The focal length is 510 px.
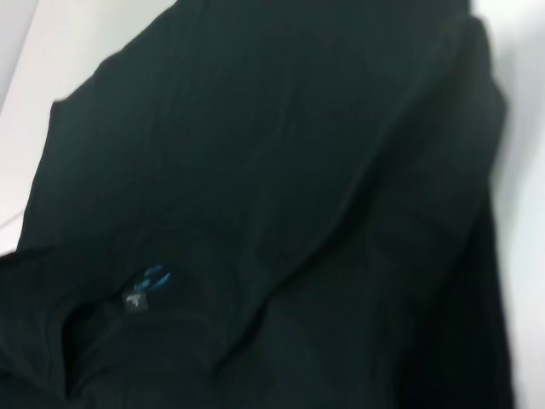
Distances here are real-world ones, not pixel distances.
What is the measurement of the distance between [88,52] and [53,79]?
102 mm

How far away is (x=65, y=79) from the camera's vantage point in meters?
0.702

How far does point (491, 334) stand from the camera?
0.655 ft

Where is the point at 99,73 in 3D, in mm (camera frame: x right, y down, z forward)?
(-199, -148, 580)

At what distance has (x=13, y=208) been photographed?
0.654m

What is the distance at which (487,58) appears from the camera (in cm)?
24.2

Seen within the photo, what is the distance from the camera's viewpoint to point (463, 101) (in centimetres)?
24.3

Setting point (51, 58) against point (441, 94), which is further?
point (51, 58)

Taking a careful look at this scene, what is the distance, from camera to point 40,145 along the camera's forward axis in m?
0.668

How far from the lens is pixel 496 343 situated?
198 mm

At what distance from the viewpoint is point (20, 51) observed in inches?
37.47

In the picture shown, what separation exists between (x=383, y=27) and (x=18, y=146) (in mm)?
613

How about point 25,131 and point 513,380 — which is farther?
point 25,131

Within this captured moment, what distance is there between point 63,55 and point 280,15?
0.489 meters

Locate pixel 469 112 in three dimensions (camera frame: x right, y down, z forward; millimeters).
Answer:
(88, -43, 239)

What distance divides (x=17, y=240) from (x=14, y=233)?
0.022 m

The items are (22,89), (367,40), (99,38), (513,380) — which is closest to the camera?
(513,380)
